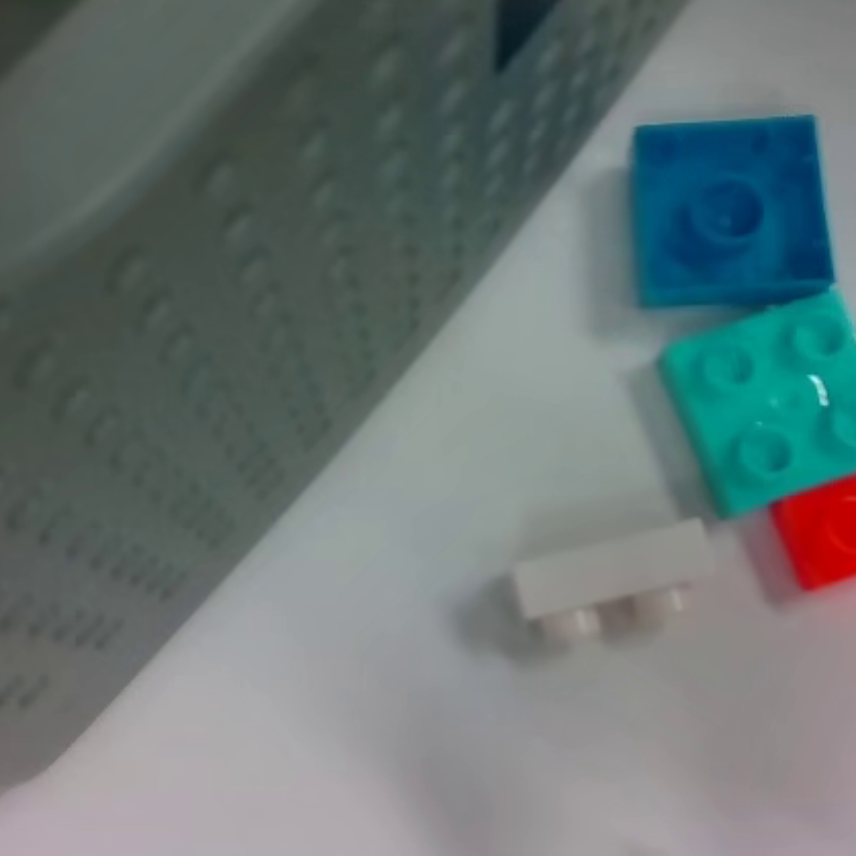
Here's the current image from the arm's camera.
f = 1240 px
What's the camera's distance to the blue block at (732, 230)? The range from the camera to the blue block at (732, 230) is 22.3 centimetres.
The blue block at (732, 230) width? Side to side, the width of the blue block at (732, 230) is about 3.2 centimetres.
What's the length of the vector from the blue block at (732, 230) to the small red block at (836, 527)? The blue block at (732, 230) and the small red block at (836, 527) sit about 5.4 centimetres from each other.
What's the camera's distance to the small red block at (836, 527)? The small red block at (836, 527) appears at a camera distance of 20.7 centimetres.
